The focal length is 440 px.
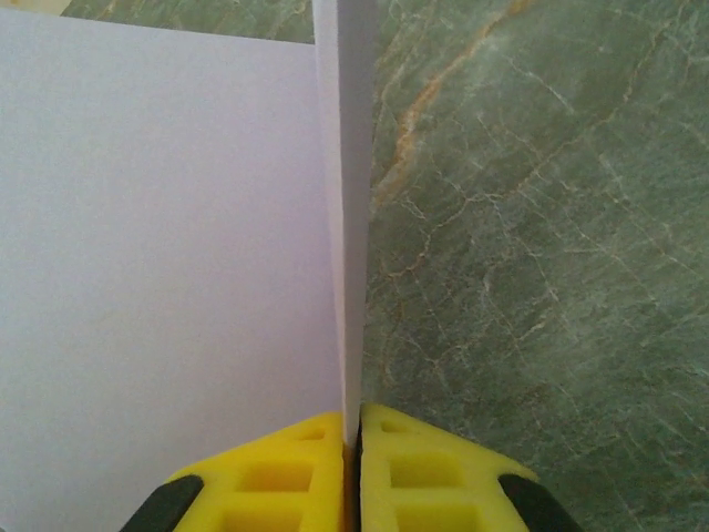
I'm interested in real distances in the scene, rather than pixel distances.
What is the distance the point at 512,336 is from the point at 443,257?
0.111 feet

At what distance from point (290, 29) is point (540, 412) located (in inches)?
7.71

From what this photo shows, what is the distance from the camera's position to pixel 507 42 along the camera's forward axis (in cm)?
14.7

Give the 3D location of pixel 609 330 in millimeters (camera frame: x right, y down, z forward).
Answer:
(71, 17, 118)

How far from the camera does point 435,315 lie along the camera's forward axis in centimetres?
14.6

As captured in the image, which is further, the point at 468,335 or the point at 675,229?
the point at 468,335

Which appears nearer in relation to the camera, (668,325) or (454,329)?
(668,325)

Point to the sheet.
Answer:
(167, 278)

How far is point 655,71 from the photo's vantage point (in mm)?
122

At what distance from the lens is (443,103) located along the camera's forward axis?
157mm

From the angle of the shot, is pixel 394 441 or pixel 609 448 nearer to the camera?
pixel 394 441

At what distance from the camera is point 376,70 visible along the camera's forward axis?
17.7 cm

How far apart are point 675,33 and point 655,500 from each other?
12.5 centimetres

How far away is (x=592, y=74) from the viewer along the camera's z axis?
13.1 cm

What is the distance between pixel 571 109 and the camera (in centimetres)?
13.3

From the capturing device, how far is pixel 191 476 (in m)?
0.06

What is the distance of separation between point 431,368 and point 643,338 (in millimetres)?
60

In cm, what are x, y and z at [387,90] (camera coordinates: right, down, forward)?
(1.5, -7.0, 17.2)
